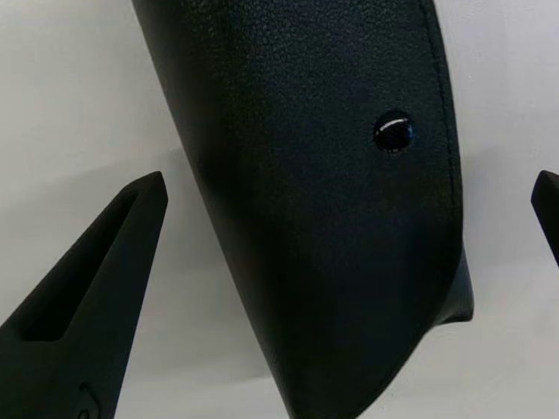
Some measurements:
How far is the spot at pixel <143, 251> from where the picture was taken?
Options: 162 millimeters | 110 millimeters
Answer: 110 millimeters
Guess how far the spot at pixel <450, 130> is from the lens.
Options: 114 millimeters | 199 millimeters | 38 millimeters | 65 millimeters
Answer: 114 millimeters
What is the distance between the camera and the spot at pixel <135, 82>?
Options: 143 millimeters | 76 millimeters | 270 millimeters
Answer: 143 millimeters
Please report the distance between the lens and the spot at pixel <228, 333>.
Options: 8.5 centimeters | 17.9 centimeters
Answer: 17.9 centimeters
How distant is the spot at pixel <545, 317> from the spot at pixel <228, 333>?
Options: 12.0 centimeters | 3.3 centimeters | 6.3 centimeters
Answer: 12.0 centimeters
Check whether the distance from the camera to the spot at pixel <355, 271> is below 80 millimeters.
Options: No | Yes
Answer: No
